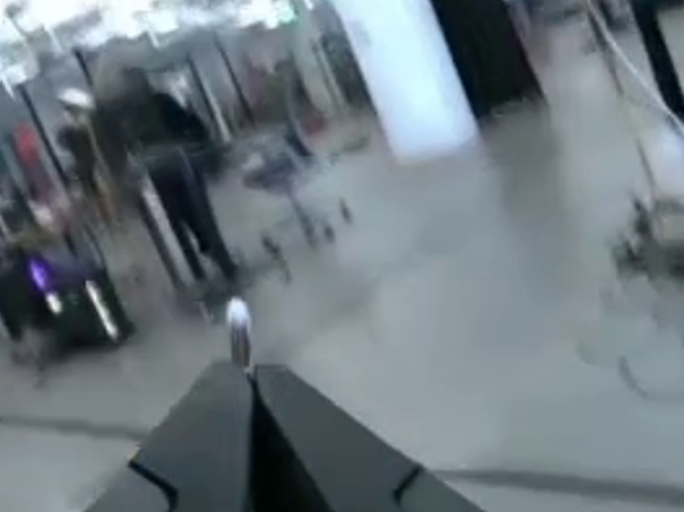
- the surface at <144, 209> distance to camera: 503.3 cm
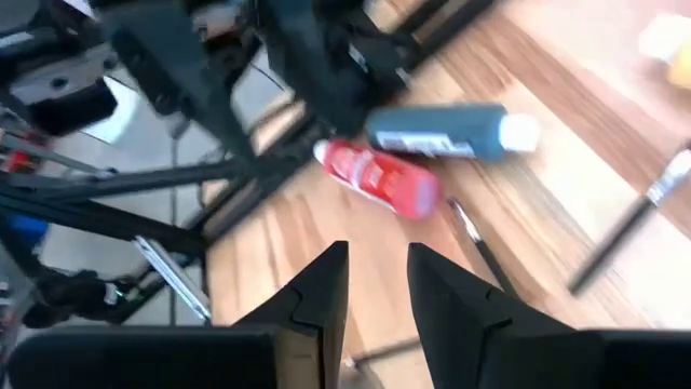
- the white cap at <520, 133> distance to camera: 28.9 cm
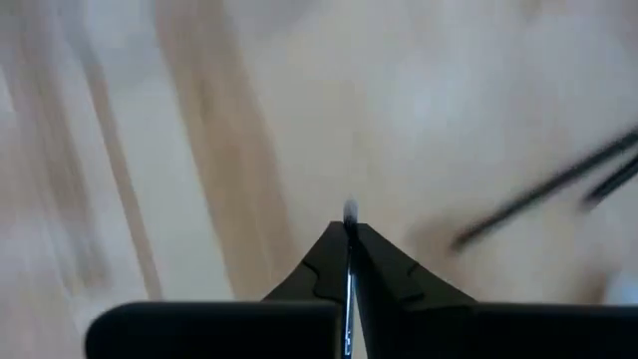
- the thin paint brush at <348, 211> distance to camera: 15.4 cm
